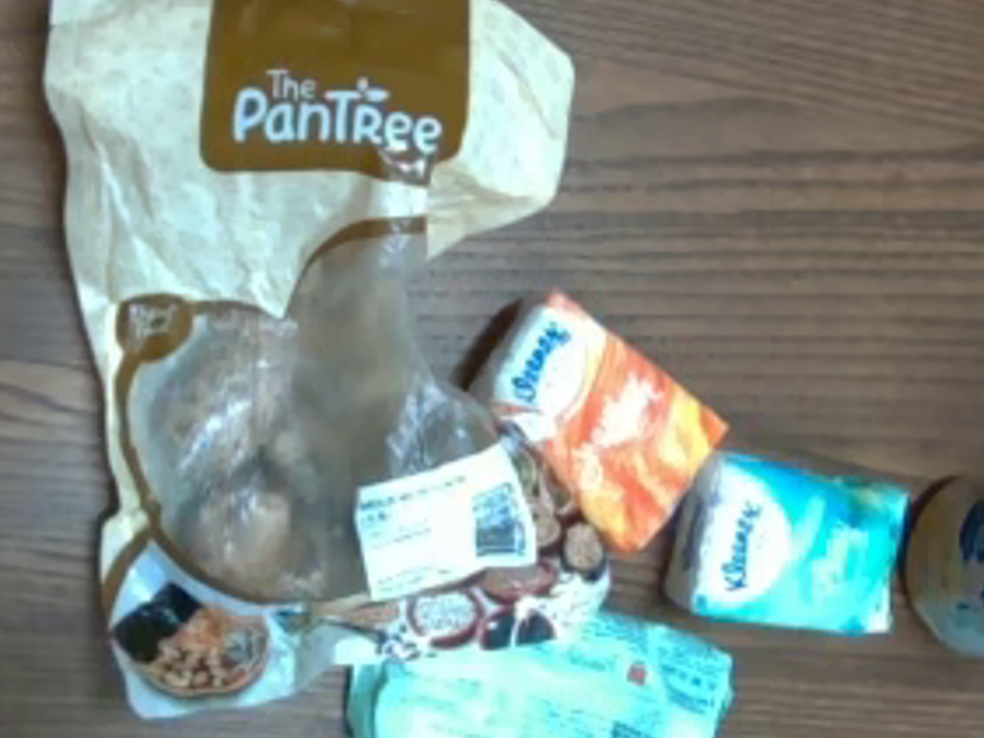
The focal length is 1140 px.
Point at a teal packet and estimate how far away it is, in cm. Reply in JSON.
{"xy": [793, 533], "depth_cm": 36.2}
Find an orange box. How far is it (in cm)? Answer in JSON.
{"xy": [621, 431], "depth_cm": 35.3}
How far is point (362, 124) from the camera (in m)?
0.287
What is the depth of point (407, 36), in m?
0.296
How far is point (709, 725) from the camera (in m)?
0.350
